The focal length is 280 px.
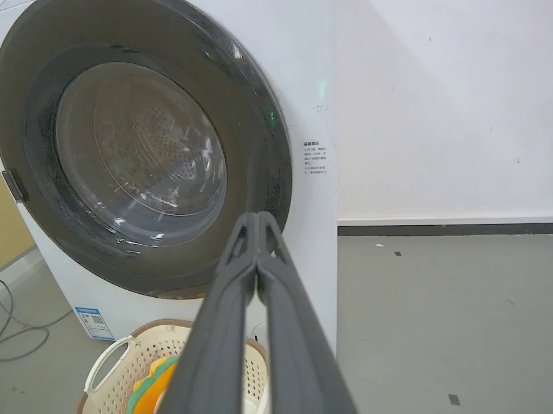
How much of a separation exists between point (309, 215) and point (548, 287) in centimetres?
75.0

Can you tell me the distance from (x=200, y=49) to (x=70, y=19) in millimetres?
176

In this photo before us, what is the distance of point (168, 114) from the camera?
1.412 ft

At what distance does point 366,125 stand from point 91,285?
822 mm

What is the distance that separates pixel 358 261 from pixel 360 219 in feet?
0.50

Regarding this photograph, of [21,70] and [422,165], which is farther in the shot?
[422,165]

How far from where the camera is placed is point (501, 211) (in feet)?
3.02

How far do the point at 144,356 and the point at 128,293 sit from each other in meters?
0.13

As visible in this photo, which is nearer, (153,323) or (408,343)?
(153,323)

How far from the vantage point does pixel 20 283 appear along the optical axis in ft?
3.15

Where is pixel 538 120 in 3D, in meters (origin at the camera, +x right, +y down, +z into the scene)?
(0.712, -0.236, 0.798)

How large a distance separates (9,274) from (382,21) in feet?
4.84

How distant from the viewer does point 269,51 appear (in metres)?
0.34

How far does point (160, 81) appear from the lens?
0.39 metres

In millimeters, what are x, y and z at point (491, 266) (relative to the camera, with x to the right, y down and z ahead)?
(606, 170, 838)

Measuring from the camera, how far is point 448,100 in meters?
0.80

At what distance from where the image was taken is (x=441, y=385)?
56.1 cm

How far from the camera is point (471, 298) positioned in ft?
2.44

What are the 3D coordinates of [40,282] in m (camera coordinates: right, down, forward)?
(-0.874, 0.281, 0.955)

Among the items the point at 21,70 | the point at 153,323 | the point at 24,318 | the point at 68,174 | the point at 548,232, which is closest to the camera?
the point at 21,70

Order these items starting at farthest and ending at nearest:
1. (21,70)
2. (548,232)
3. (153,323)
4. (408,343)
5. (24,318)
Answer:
(548,232) → (24,318) → (408,343) → (153,323) → (21,70)

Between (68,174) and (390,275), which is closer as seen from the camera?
(68,174)

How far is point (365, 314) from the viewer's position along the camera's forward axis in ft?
2.39
